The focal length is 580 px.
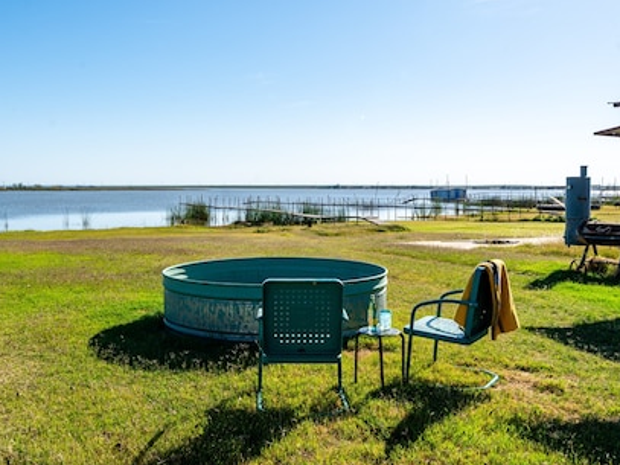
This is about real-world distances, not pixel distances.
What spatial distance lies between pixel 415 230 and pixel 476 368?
23126 mm

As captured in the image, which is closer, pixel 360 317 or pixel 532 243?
pixel 360 317

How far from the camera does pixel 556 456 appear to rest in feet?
13.5

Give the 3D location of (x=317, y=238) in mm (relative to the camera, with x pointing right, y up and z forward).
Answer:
(308, -262, 25836)

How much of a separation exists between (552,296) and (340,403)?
681 centimetres

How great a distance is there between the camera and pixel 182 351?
21.5ft

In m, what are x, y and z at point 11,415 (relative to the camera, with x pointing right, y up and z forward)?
(-2.47, -1.51, 4.74)

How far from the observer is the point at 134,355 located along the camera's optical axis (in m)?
6.37

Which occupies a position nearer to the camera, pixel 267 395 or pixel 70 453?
pixel 70 453

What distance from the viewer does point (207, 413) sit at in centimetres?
475

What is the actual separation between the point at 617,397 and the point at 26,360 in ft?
19.4

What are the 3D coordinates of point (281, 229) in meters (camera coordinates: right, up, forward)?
(-1.69, 0.18, 33.15)

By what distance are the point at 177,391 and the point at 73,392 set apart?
959 millimetres

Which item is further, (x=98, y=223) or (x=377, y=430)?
(x=98, y=223)

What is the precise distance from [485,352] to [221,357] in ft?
9.78

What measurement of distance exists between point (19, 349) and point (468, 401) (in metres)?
5.03

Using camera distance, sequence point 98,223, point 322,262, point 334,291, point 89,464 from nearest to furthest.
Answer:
point 89,464 < point 334,291 < point 322,262 < point 98,223

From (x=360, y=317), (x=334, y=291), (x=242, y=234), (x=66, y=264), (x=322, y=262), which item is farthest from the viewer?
(x=242, y=234)

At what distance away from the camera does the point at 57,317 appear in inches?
330

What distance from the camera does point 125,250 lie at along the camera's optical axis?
59.8 feet

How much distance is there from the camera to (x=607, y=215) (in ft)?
123

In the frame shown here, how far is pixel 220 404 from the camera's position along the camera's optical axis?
494 cm

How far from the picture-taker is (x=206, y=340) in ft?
22.9
